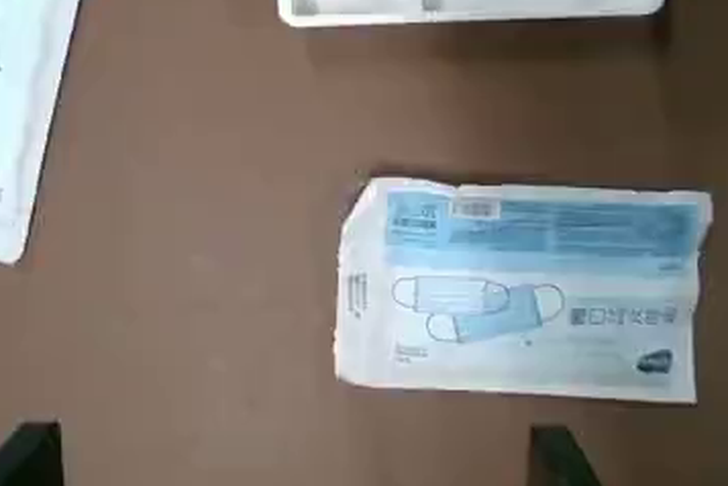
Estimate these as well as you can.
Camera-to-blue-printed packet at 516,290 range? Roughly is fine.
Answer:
52 centimetres
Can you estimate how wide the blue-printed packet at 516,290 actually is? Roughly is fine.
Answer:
14 centimetres
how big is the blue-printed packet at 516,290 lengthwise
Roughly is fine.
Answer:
24 centimetres
